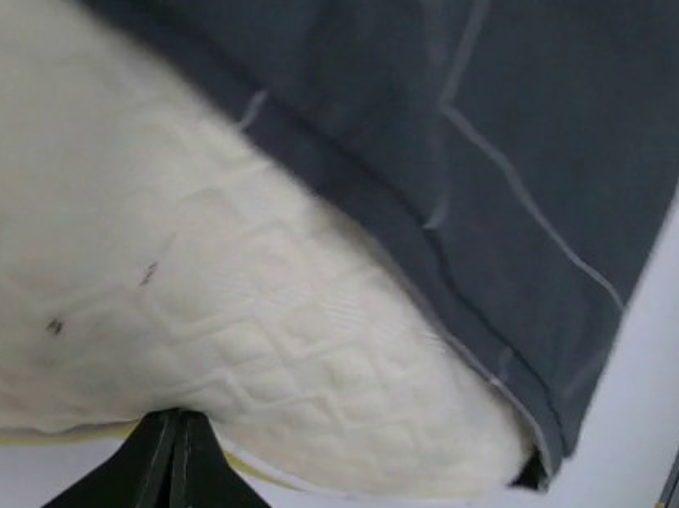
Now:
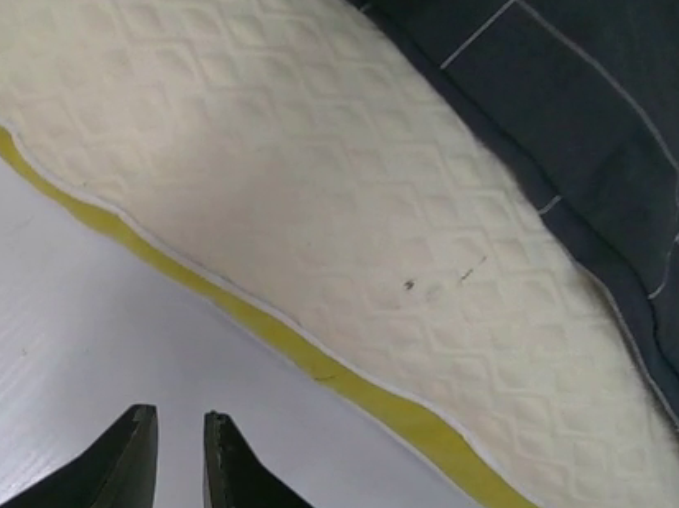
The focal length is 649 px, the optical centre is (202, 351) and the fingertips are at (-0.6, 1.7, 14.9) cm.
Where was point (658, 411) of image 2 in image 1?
[463, 362]
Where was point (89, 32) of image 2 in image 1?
out of view
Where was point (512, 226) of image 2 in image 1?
[198, 165]
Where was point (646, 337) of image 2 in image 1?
[433, 281]
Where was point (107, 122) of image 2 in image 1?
out of view
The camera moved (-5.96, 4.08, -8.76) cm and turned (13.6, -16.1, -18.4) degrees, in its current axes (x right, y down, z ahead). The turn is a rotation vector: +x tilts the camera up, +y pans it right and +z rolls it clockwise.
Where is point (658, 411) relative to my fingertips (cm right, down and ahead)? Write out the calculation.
In image 1: (463, 362)
Lens distortion: small
Corrected for the turn = (463, 362) rotated by (-13.6, 16.1, 18.4) degrees = (679, 672)
Shift in y = 672 - 411 = 261 px
Pixels from centre = 672 - 351 = 321 px
Depth = (focal length * move down - pixels from centre * move ahead) / shift = (649 * 4.08 - 321 * (-8.76)) / 261 = (2647.92 - (-2811.96)) / 261 = 5459.88 / 261 = 20.9 cm
Right of the camera ~ 14.9 cm
Down from the camera ~ 2.0 cm
From the fingertips = (right, down, depth) - fingertips = (14.9, 2.0, 20.9) - (-0.6, 1.7, 14.9) = (15.5, 0.3, 6.0) cm
Would closing now pinch that exact spot? no
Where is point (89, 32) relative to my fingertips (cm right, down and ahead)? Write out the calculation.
In image 1: out of view, so can't triangulate
Estimated depth ~ 18.9 cm
Right of the camera = (x - centre x) * depth / focal length = (89 - 202) * 18.9 / 649 = -3.3 cm
Down from the camera = (y - centre y) * depth / focal length = (32 - 351) * 18.9 / 649 = -9.3 cm
From the fingertips = (right, down, depth) - fingertips = (-3.3, -9.3, 18.9) - (-0.6, 1.7, 14.9) = (-2.7, -11.0, 4.0) cm
Would closing now pinch that exact spot? no
